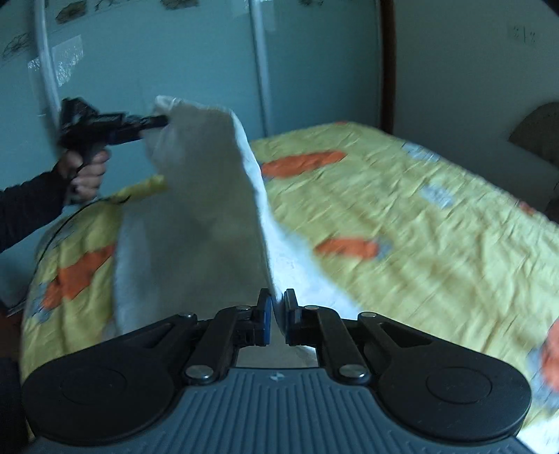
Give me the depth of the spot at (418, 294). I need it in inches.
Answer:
9.7in
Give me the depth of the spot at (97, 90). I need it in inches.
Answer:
22.9in
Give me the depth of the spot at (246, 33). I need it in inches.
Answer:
28.8in
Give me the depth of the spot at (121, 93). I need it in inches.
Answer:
25.0in
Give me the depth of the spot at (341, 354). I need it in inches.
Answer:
2.5in
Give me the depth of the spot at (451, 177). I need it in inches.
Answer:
16.8in
